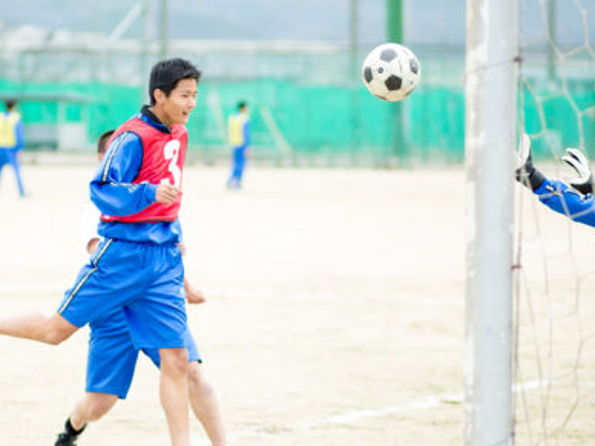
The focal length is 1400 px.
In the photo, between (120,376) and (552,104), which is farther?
(552,104)

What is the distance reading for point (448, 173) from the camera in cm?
3655

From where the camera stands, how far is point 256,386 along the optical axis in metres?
8.22

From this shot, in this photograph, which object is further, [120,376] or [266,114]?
[266,114]

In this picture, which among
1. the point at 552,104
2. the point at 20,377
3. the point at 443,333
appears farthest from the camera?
the point at 552,104

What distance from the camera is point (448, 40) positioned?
45677 mm

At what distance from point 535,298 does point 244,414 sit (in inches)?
199

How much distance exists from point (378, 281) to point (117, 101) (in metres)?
31.6

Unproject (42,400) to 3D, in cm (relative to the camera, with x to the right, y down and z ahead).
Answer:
(-140, 98, 778)

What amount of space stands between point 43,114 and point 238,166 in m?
16.9

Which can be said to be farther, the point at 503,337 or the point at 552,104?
the point at 552,104

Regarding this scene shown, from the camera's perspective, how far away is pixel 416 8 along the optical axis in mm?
66706

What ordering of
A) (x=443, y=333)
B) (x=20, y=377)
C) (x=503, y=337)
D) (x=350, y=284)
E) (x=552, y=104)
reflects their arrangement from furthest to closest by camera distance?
(x=552, y=104) → (x=350, y=284) → (x=443, y=333) → (x=20, y=377) → (x=503, y=337)

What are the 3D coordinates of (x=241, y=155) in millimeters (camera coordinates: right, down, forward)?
(-1097, -1326, 27597)

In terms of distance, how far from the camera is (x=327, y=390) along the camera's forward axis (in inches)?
320

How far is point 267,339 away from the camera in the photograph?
981cm

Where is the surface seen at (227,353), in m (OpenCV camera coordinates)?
(-0.46, 0.86, 9.31)

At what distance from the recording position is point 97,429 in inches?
282

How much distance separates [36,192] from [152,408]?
19486 mm

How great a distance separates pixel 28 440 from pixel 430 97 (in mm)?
35265

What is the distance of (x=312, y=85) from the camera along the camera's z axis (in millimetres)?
41656

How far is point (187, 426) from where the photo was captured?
6.07 meters

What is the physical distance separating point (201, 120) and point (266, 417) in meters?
35.3
